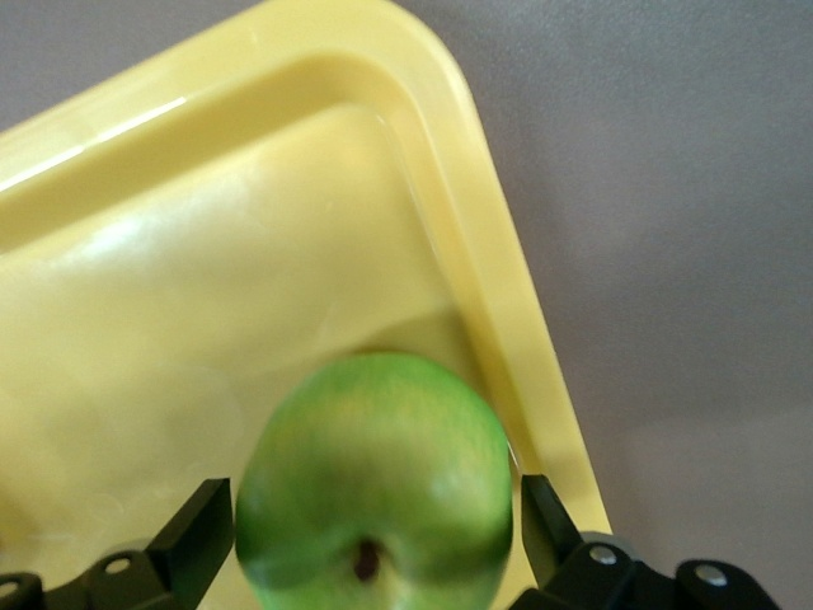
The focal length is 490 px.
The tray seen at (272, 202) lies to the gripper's left.
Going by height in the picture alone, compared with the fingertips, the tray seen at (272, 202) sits higher.
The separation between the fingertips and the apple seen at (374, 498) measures 51 mm.
